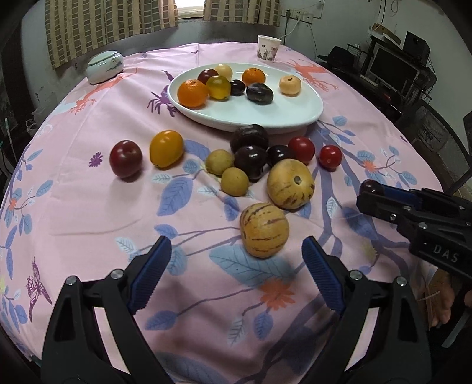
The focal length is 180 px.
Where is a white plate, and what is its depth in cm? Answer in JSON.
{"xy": [287, 113], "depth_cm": 26.3}
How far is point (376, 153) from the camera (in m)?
0.235
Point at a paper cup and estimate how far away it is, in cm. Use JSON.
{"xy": [268, 45], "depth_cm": 40.2}
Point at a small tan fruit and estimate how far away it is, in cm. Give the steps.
Position in the image: (291, 183)
Endpoints: (276, 164), (303, 204)
Apparent size = sqrt((303 - 276)**2 + (204 - 164)**2) = 48 px
Actual size ~ 4.4 cm
Distance = focal length * actual size / apparent size = 180 * 4.4 / 48 = 16.5 cm
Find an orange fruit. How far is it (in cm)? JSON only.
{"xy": [192, 92], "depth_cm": 22.7}
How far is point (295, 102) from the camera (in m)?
0.289
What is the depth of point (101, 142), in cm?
21.2
